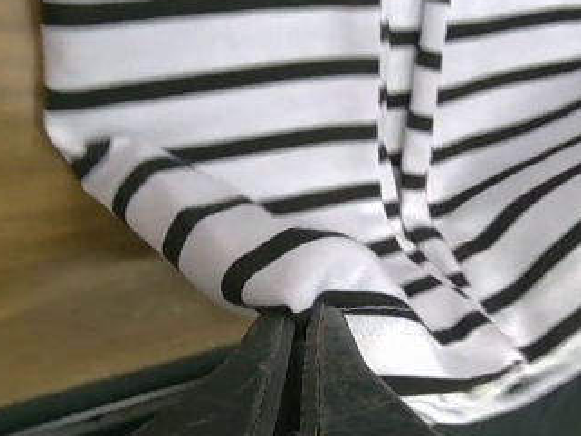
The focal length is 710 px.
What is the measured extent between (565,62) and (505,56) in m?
0.027

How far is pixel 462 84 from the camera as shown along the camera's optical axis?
0.220m

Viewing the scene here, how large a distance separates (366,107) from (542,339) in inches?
3.16

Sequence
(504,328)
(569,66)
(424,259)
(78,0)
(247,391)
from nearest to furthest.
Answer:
1. (247,391)
2. (78,0)
3. (504,328)
4. (424,259)
5. (569,66)

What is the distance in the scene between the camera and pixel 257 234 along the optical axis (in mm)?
153

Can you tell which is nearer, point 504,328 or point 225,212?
point 225,212

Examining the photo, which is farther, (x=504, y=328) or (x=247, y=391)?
(x=504, y=328)

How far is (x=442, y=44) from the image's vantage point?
0.207 metres

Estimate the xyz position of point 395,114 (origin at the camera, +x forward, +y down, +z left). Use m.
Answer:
(0.213, -0.031, -0.032)

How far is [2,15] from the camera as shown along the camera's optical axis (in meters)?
0.152

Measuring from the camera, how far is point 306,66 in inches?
7.34

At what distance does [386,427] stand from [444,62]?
15.5cm

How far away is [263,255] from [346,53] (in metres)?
0.070

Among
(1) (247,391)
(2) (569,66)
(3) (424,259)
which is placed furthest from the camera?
(2) (569,66)

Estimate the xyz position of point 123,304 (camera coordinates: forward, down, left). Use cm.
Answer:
(18.9, 2.3, 4.4)

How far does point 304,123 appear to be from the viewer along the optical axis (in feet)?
0.629

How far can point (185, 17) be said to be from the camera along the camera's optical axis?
0.167 m

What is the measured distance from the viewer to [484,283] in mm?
204

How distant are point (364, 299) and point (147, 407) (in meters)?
0.082

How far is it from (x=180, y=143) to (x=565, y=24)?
142mm

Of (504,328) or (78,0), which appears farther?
(504,328)

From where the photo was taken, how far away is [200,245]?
0.506 ft

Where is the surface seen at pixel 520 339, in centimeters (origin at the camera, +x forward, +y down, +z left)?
(18.9, 3.3, -6.3)
